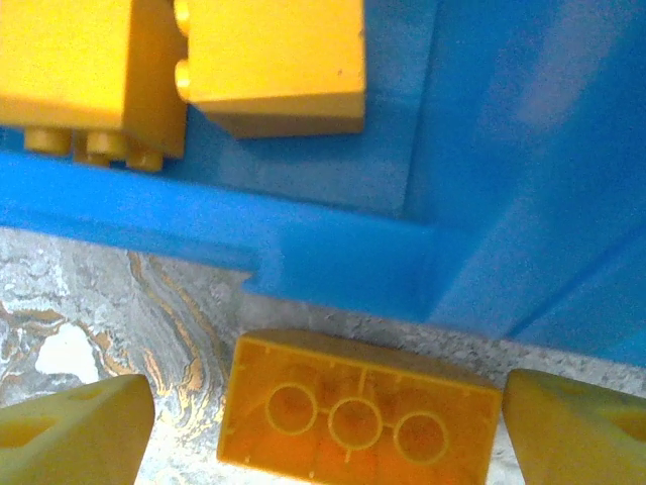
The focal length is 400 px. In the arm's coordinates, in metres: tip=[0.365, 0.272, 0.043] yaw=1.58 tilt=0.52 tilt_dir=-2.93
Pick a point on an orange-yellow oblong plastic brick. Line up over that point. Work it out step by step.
Orange-yellow oblong plastic brick: at (326, 409)
Spot straight below the gripper: (330, 387)
Gap right in the image ≈ -0.001 m
Gap up in the image ≈ -0.005 m
Image right, in the arm's axes = (cos(yaw), sin(yaw)) = (cos(1.58), sin(1.58)) = (-0.009, 1.000)
Image up, in the arm's axes = (-sin(yaw), cos(yaw)) = (-1.000, -0.009)
Move = gap right × image right + gap up × image up = -0.001 × (-0.009, 1.000) + (-0.005) × (-1.000, -0.009) = (0.005, -0.001) m
Goal = tip + move = (0.365, 0.272) + (0.005, -0.001) = (0.370, 0.271) m
Distance to move = √(0.005² + (-0.001)²) = 0.005 m
Lined up already (within 0.02 m)? 0.005 < 0.02, so yes
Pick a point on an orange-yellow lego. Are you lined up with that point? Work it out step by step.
Orange-yellow lego: at (88, 66)
Spot straight below the gripper: (330, 387)
Gap right in the image ≈ -0.051 m
Gap up in the image ≈ 0.075 m
Image right, in the arm's axes = (cos(yaw), sin(yaw)) = (cos(1.58), sin(1.58)) = (-0.009, 1.000)
Image up, in the arm's axes = (-sin(yaw), cos(yaw)) = (-1.000, -0.009)
Move = gap right × image right + gap up × image up = -0.051 × (-0.009, 1.000) + 0.075 × (-1.000, -0.009) = (-0.075, -0.052) m
Goal = tip + move = (0.365, 0.272) + (-0.075, -0.052) = (0.290, 0.220) m
Distance to move = √((-0.075)² + (-0.052)²) = 0.091 m
Lined up (within 0.02 m)? 0.091 ≥ 0.02, so no
